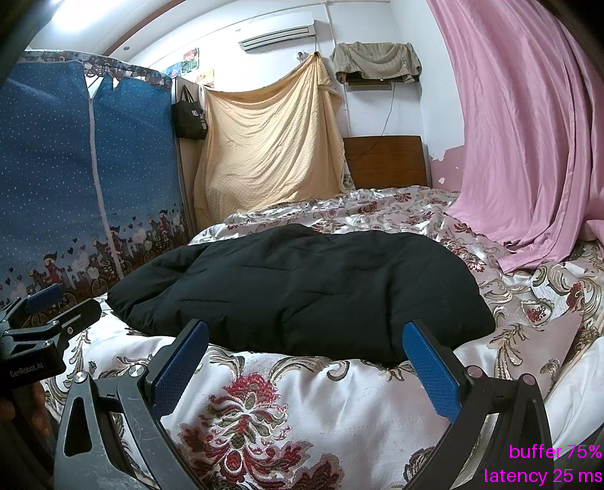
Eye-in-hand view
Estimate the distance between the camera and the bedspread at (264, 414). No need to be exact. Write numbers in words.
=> fourteen centimetres
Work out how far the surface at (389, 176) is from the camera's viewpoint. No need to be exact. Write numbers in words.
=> one hundred eighty centimetres
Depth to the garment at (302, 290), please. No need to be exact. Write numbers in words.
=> twenty-three centimetres
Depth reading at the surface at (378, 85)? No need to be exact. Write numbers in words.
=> one hundred sixty-one centimetres
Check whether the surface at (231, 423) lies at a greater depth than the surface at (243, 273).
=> no
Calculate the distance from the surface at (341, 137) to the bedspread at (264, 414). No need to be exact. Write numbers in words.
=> two hundred one centimetres
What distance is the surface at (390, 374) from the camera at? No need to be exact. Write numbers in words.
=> fifteen centimetres
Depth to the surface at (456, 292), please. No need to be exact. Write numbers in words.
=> twenty centimetres
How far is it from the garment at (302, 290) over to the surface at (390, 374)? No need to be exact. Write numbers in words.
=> twelve centimetres
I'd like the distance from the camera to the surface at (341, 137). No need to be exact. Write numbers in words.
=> one hundred seventy-seven centimetres
